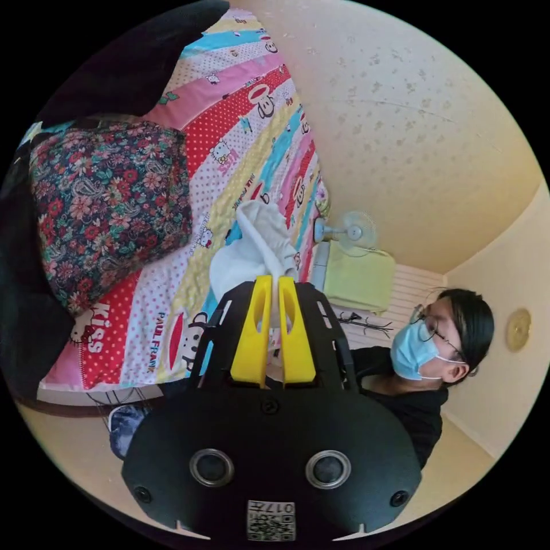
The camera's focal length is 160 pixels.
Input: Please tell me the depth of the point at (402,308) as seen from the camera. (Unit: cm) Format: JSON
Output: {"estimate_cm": 244.1}
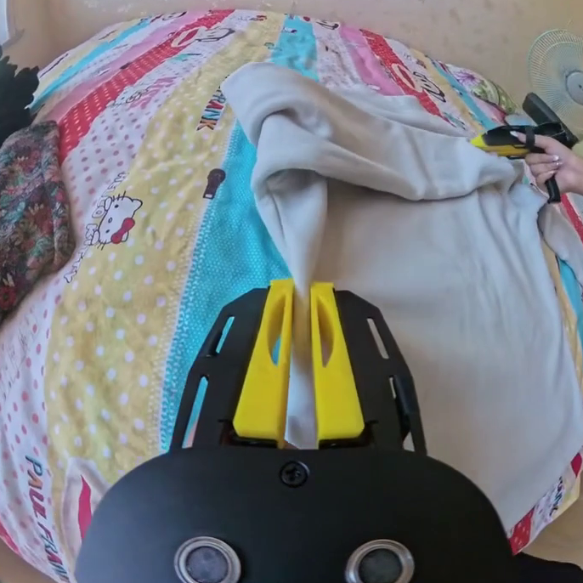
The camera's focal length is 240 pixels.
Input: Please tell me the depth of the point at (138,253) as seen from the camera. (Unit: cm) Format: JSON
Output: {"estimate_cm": 19.6}
